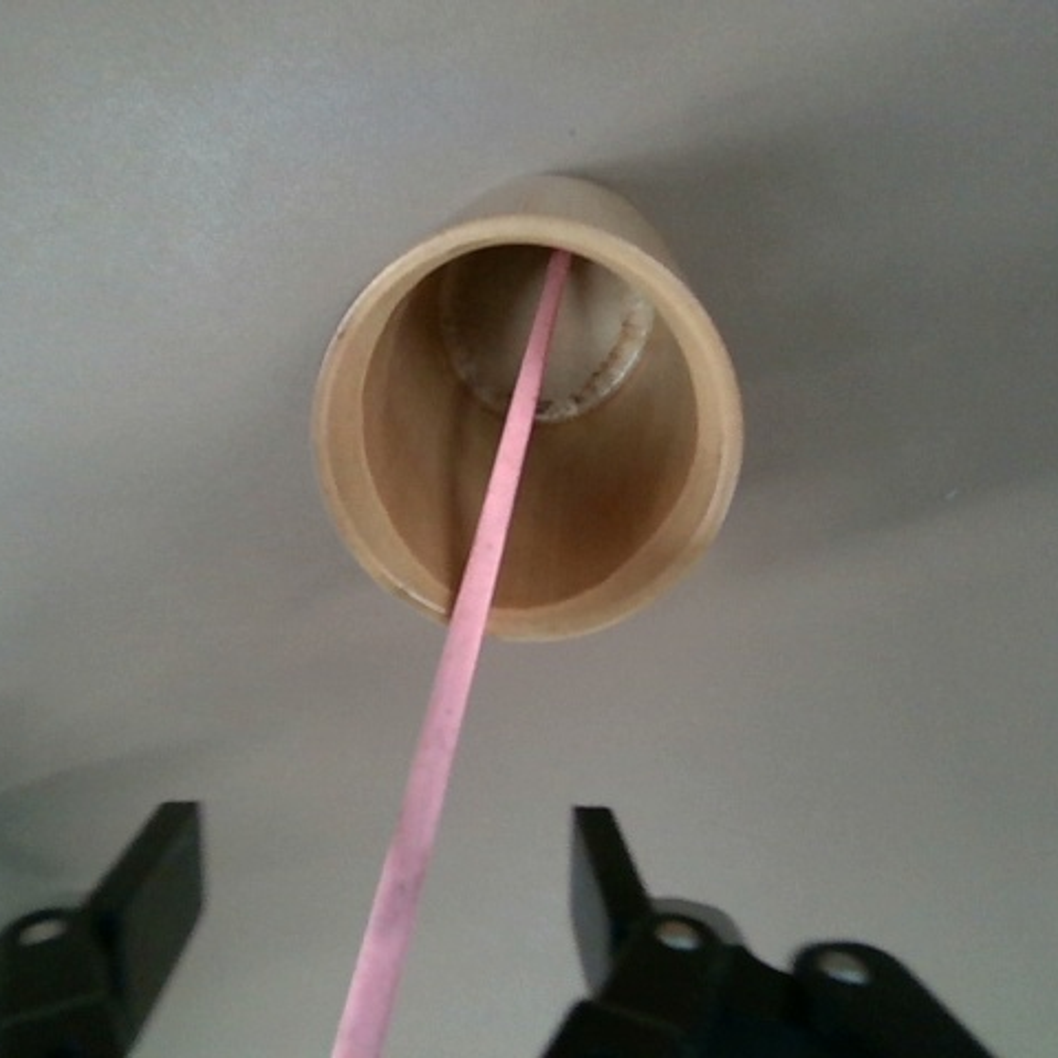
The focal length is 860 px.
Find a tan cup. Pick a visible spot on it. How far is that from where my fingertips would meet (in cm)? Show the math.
Where the fingertips would meet: at (392, 843), depth ≈ 16.4 cm
Tan cup: at (666, 463), depth ≈ 18.8 cm
Forward = object depth - fingertip depth = 18.8 - 16.4 = 2.4 cm
Right of the fingertips ≈ 5.9 cm
Down from the fingertips ≈ -7.5 cm
Distance = √(forward² + right² + down²) = √(2.4² + 5.9² + (-7.5)²) = 9.8 cm
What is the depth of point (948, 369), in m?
0.261
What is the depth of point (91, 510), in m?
0.325
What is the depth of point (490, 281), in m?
0.256
